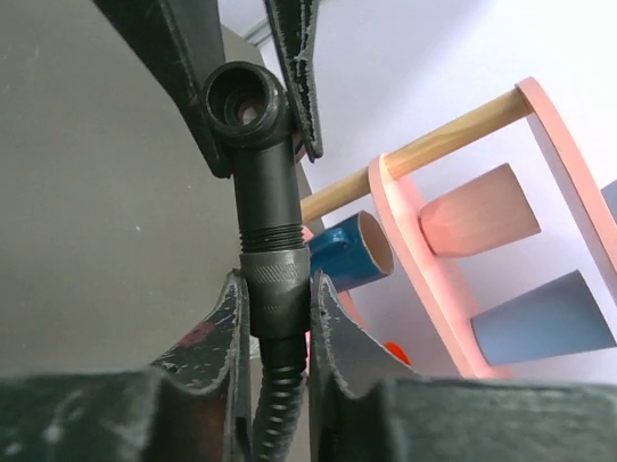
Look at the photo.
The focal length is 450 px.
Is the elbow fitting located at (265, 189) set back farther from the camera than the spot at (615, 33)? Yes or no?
no

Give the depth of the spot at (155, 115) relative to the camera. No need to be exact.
51 centimeters

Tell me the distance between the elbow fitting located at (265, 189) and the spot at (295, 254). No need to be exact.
2 centimeters

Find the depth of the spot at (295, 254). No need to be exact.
13 centimeters

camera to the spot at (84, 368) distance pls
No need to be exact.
32 centimeters

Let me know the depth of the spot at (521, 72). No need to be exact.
68 centimeters

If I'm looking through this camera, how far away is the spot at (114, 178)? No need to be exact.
42 centimeters

